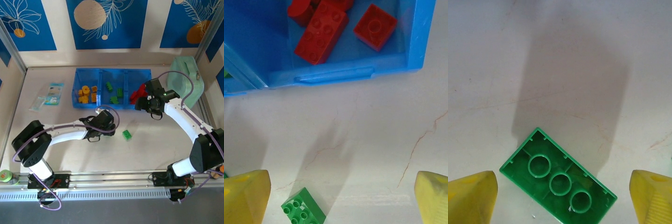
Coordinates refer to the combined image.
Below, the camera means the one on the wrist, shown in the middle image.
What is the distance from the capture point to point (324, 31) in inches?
7.82

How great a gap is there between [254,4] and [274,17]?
0.107 ft

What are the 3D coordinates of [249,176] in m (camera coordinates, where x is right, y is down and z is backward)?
(-0.038, 0.028, -0.082)

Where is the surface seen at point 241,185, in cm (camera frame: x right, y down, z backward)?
(-3.7, 2.9, -7.4)

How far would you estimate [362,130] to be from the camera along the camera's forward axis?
0.721ft

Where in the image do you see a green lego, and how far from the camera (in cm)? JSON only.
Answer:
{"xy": [303, 214], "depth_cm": 22.4}

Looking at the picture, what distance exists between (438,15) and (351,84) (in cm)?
11.6

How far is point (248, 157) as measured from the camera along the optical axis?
0.262 metres

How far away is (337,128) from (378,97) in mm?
61

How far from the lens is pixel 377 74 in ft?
0.535

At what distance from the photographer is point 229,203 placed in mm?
63

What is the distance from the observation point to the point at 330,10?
0.196 meters

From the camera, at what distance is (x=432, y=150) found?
0.663 ft

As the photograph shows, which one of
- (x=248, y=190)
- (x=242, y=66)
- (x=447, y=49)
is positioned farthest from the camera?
(x=447, y=49)

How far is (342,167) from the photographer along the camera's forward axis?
22.9 cm

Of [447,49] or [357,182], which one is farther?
[357,182]

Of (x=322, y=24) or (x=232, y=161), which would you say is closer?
(x=322, y=24)
